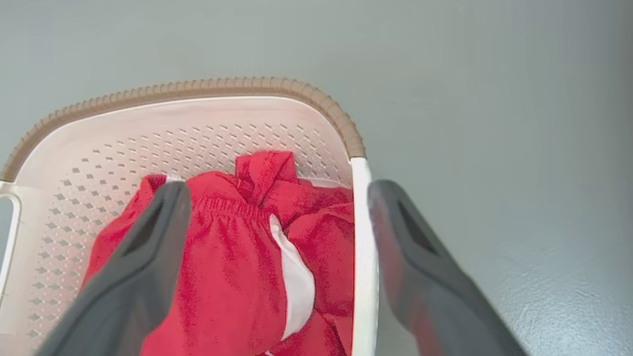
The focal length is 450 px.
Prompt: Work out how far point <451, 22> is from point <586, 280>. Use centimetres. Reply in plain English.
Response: Just about 23.0 centimetres.

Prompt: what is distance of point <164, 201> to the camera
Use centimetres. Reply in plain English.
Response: The camera is 9.8 centimetres from point <164, 201>.

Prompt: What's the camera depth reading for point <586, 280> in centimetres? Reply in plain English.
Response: Approximately 32.1 centimetres.

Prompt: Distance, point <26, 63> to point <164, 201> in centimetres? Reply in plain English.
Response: Roughly 62.0 centimetres in a straight line.

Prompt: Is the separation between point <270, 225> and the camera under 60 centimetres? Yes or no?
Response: yes

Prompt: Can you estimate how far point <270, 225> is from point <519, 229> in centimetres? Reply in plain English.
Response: Straight line: 17.8 centimetres.

